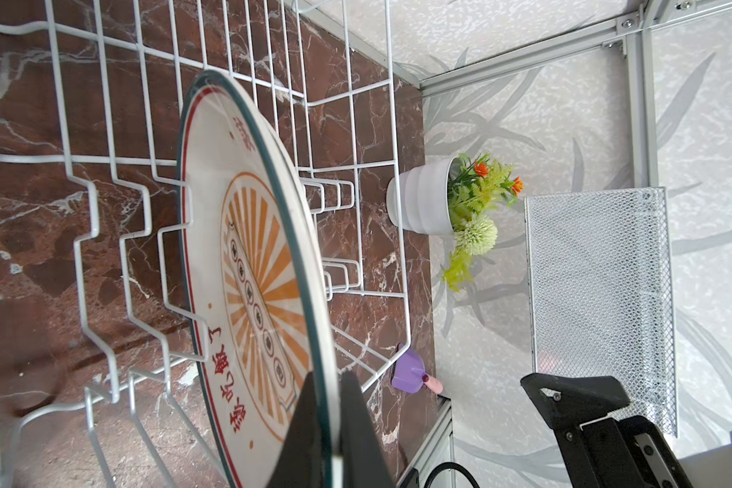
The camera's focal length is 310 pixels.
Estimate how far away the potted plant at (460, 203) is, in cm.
46.0
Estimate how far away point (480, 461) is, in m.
0.734
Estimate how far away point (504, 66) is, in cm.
64.6
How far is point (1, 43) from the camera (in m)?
0.190
